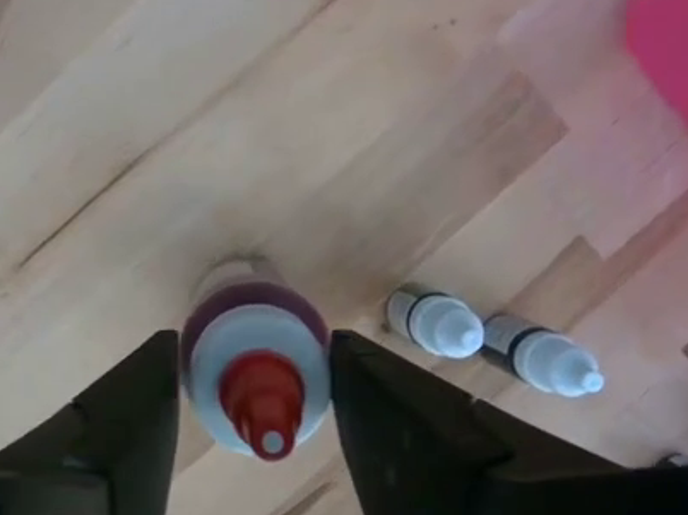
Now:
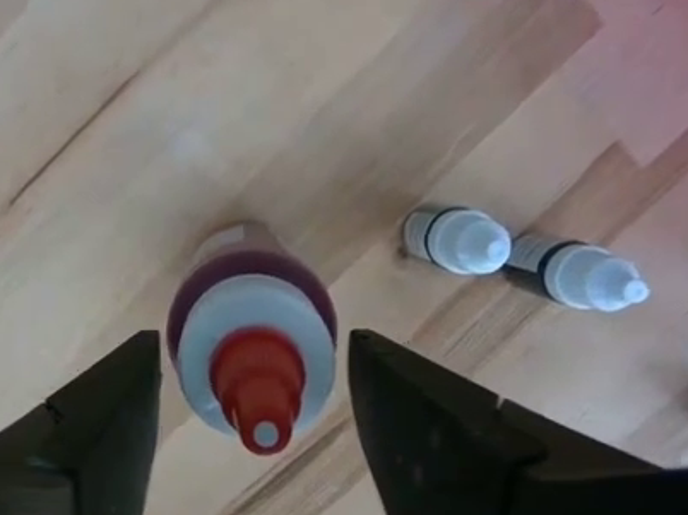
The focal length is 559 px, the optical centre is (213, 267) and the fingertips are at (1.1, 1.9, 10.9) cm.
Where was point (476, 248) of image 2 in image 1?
[452, 334]
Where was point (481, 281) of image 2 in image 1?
[456, 361]
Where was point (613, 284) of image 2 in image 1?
[574, 373]
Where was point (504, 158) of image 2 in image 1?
[480, 245]
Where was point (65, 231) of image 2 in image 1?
[73, 292]
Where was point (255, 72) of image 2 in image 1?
[259, 155]
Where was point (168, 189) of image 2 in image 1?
[172, 257]
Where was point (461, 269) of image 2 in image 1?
[437, 351]
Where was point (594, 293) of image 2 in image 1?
[557, 379]
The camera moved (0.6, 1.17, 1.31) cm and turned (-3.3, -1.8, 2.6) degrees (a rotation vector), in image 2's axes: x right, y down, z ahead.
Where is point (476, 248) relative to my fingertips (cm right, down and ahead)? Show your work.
Same point in image 1: (452, 334)
Lens distortion: small
With the camera's turn undone = (452, 334) rotated by (3.3, 1.8, -2.6) degrees = (474, 291)
Shift in y = 291 - 248 = 43 px
Pixels from centre = 291 - 267 = 24 px
Depth = (focal length * move down - pixels from centre * move ahead) / shift = (559 * 1.17 - 24 * 1.31) / 43 = (654.03 - 31.44) / 43 = 622.59 / 43 = 14.5 cm
Right of the camera = (x - centre x) * depth / focal length = (476 - 213) * 14.5 / 559 = 6.8 cm
Down from the camera = (y - centre y) * depth / focal length = (248 - 267) * 14.5 / 559 = -0.5 cm
From the fingertips = (right, down, depth) - fingertips = (6.8, -0.5, 14.5) - (1.1, 1.9, 10.9) = (5.7, -2.4, 3.6) cm
Would closing now pinch that exact spot? no
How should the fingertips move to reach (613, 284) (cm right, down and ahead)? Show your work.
Same point in image 1: (574, 373)
Lens distortion: small
With the camera's turn undone = (574, 373) rotated by (3.3, 1.8, -2.6) degrees = (600, 325)
Shift in y = 325 - 284 = 41 px
Pixels from centre = 325 - 267 = 58 px
Depth = (focal length * move down - pixels from centre * move ahead) / shift = (559 * 1.17 - 58 * 1.31) / 41 = (654.03 - 75.98) / 41 = 578.05 / 41 = 14.1 cm
Right of the camera = (x - centre x) * depth / focal length = (613 - 213) * 14.1 / 559 = 10.1 cm
Down from the camera = (y - centre y) * depth / focal length = (284 - 267) * 14.1 / 559 = 0.4 cm
From the fingertips = (right, down, depth) - fingertips = (10.1, 0.4, 14.1) - (1.1, 1.9, 10.9) = (9.0, -1.5, 3.2) cm
Would closing now pinch that exact spot? no
